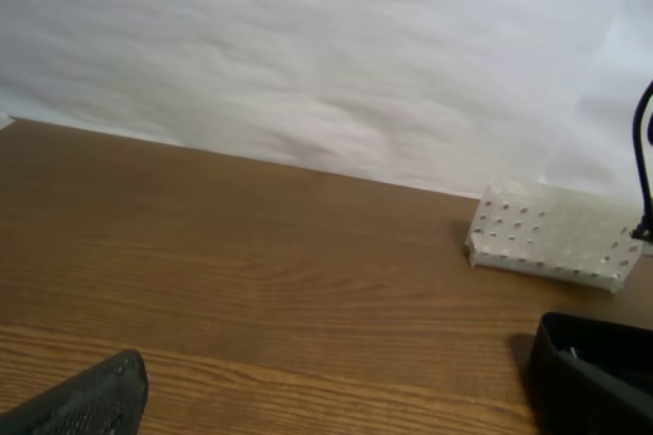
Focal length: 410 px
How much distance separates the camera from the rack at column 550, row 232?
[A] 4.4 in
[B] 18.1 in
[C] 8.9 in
B
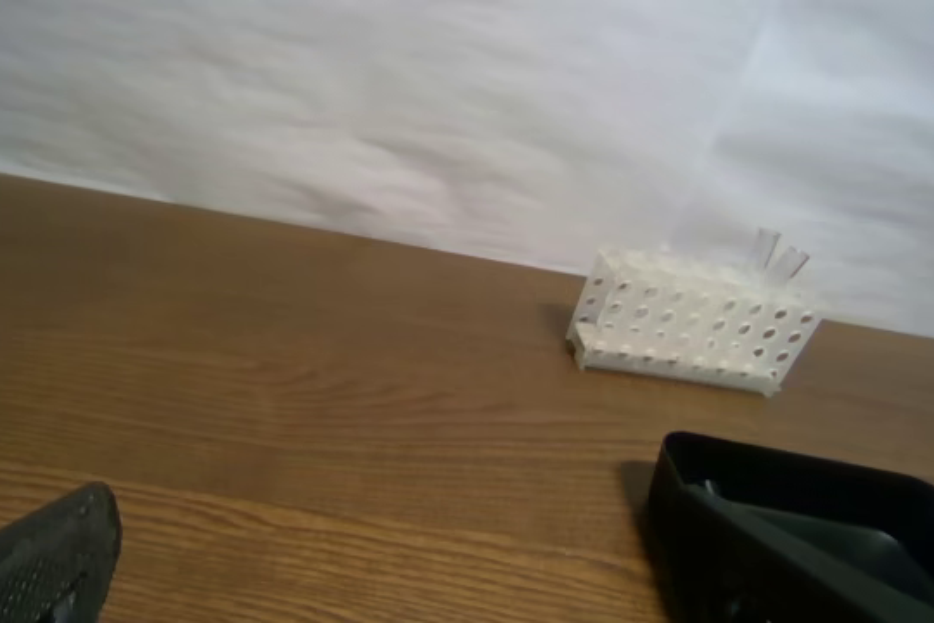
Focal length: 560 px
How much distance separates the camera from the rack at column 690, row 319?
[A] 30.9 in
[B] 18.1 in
B
